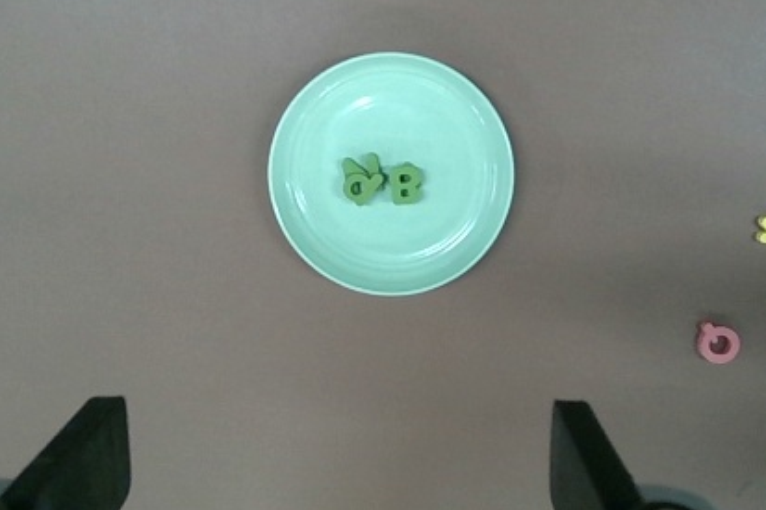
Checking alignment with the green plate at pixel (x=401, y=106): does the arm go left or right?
right
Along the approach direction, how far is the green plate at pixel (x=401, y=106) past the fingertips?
44.2 centimetres
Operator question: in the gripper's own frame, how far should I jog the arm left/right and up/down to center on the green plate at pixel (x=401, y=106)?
right 2.4 centimetres; up 7.6 centimetres
